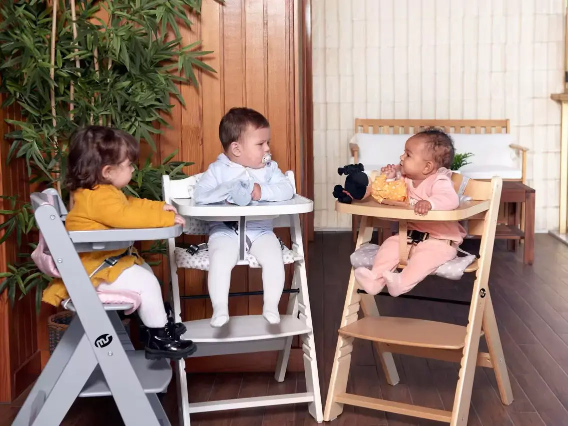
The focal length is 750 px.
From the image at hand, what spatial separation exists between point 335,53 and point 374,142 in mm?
867

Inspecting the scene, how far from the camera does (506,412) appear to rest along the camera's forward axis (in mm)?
2668

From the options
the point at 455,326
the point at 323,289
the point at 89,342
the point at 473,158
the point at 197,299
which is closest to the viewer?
the point at 89,342

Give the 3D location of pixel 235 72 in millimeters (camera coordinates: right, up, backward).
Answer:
(-186, 542, -2902)

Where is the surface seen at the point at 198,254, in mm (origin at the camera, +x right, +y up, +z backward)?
(-287, -141, -2540)

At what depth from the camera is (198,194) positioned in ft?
8.04

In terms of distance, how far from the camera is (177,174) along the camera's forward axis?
9.41 feet

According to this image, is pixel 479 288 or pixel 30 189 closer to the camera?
pixel 479 288

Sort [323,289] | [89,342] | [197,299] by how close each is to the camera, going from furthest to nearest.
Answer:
[323,289], [197,299], [89,342]

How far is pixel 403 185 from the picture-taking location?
2.46 metres

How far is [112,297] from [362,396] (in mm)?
984

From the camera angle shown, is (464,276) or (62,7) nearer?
(62,7)

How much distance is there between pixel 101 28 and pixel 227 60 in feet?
1.56

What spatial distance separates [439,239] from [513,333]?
1304mm

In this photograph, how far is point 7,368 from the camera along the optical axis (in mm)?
2786

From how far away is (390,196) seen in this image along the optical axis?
2429 mm

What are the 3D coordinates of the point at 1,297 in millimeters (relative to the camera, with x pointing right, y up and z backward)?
(-1034, -309, -2778)

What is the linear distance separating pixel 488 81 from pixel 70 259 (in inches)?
198

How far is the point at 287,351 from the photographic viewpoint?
2.90 m

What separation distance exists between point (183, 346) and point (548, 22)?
509 centimetres

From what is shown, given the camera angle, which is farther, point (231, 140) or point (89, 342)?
point (231, 140)

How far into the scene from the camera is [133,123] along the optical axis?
9.17 feet

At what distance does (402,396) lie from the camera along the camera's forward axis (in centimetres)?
284
